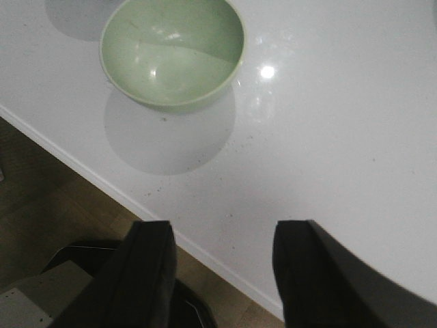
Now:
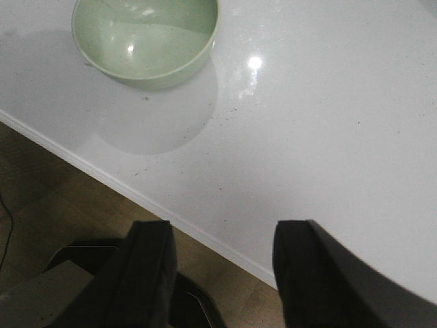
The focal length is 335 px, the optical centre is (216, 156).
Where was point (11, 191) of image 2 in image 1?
[18, 186]
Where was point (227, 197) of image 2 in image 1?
[237, 224]
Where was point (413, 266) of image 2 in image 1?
hidden
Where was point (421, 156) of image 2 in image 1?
[433, 199]
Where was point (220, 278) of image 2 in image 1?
[217, 289]
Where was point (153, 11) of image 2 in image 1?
[179, 35]
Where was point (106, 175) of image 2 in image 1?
[120, 193]
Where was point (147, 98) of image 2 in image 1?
[164, 119]
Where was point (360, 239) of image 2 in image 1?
hidden
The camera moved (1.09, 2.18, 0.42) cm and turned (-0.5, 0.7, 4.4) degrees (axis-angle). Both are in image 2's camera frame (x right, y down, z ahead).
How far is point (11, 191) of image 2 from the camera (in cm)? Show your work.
Same point in image 1: (18, 186)
Lens distortion: small
With the camera's turn undone = (18, 186) rotated by (0.5, -0.7, -4.4) degrees = (15, 199)
Parallax in y = 199 - 191 = 8 px, too small to triangulate
Estimated depth: about 106.7 cm
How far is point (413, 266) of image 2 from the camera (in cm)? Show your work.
Same point in image 1: hidden, so can't triangulate
Estimated depth: about 28.5 cm
